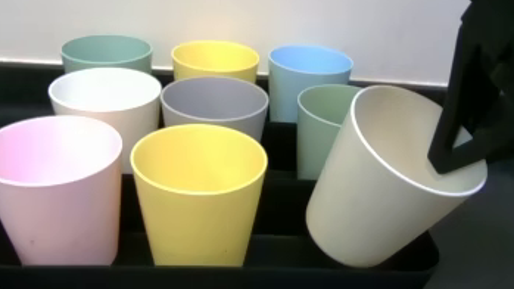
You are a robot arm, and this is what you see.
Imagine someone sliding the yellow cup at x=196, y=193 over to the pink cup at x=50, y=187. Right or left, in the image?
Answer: Left
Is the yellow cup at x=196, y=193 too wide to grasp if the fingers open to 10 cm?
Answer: No
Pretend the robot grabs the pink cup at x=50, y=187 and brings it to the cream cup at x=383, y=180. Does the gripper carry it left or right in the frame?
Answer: Right
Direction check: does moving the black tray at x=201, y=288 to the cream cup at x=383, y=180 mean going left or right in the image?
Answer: Right
